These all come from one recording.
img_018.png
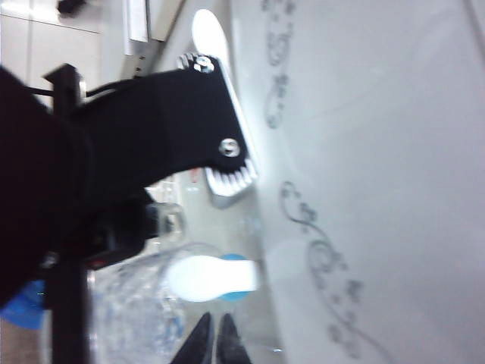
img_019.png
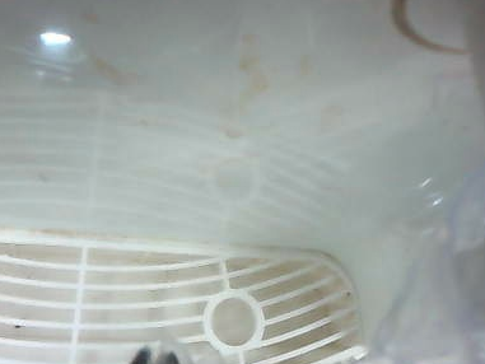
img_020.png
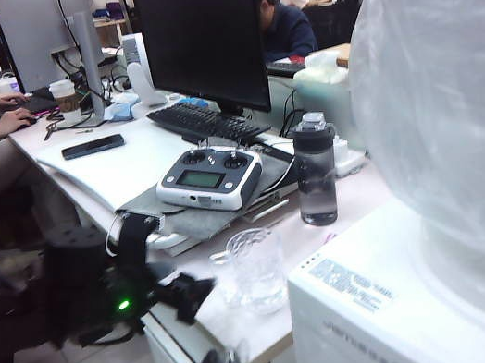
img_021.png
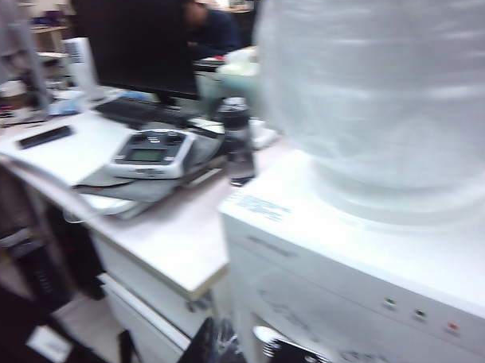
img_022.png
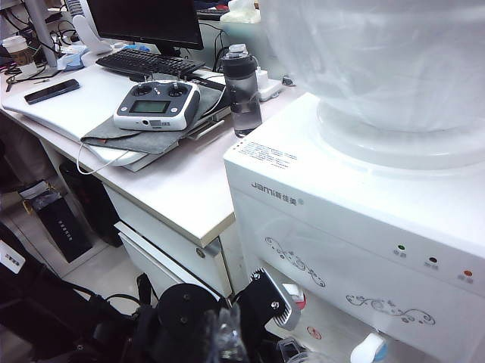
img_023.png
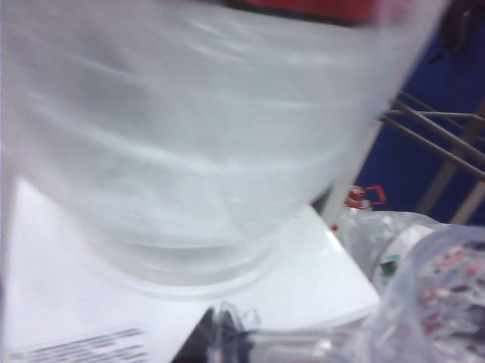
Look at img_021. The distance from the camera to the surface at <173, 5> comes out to 92.1 cm.
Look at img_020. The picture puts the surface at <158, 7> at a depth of 118.2 cm.
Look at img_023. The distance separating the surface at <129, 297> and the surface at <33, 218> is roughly 11.9 cm.
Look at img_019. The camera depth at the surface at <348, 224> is 20.8 cm.
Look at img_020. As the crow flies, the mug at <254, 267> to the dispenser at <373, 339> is 40.2 cm.
